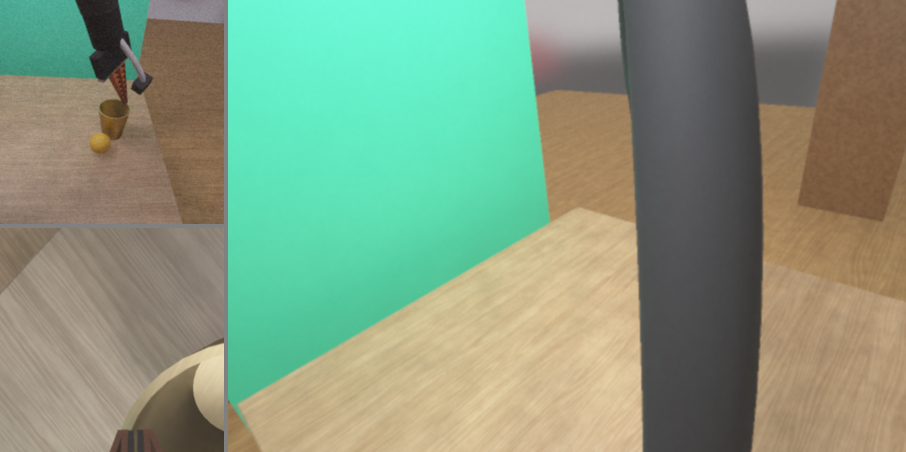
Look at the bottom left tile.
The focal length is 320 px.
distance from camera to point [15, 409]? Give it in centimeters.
23.3 centimeters

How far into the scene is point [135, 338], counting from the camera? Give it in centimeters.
19.5 centimeters

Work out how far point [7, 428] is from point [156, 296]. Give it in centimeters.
14.5 centimeters

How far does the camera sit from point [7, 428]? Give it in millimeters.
238 millimeters

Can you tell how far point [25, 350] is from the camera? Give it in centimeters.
22.1 centimeters

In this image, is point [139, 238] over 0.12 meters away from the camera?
yep

